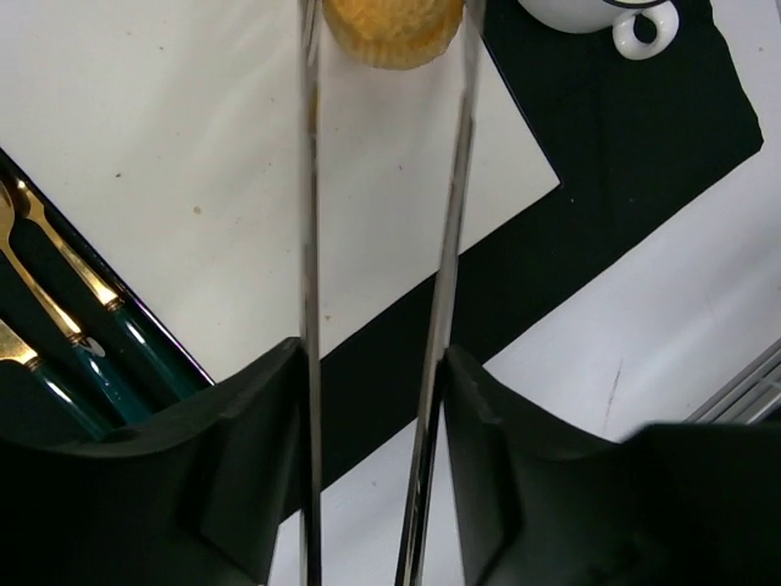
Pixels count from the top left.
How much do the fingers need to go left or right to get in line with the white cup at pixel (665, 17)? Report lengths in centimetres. Something like 13.9 centimetres to the right.
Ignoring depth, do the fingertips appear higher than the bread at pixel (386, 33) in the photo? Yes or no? No.
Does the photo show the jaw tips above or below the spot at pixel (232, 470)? The jaw tips appear above the spot at pixel (232, 470) in the photo.
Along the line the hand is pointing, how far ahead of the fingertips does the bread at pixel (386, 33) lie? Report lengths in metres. It's 0.128 metres.
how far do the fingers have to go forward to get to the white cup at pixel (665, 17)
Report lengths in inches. 6.7 inches ahead.
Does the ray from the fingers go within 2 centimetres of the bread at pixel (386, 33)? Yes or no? no
